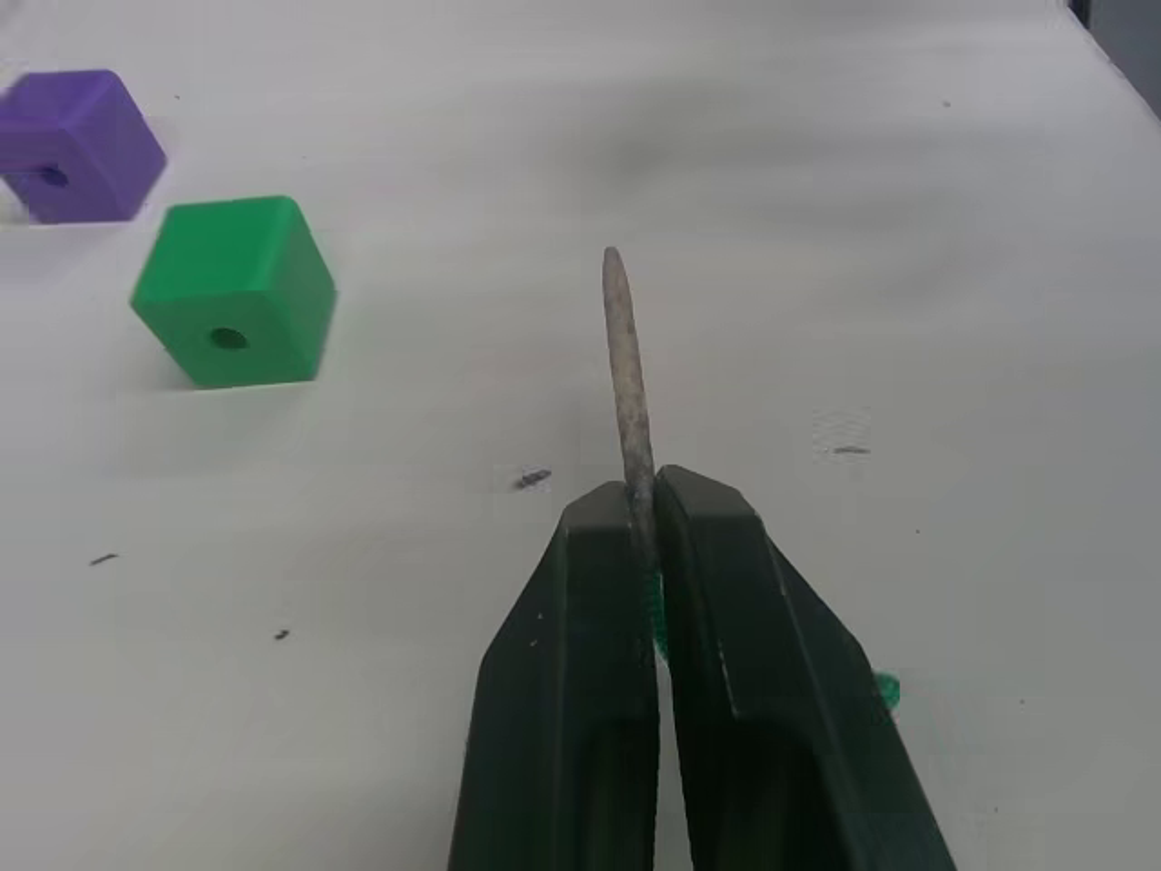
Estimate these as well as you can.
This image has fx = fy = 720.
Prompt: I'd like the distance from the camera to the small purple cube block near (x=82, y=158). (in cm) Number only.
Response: 18.2

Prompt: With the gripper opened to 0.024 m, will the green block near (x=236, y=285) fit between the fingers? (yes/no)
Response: no

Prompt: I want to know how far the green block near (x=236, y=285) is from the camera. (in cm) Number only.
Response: 13.9

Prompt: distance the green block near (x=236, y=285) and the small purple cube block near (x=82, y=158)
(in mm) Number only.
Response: 86

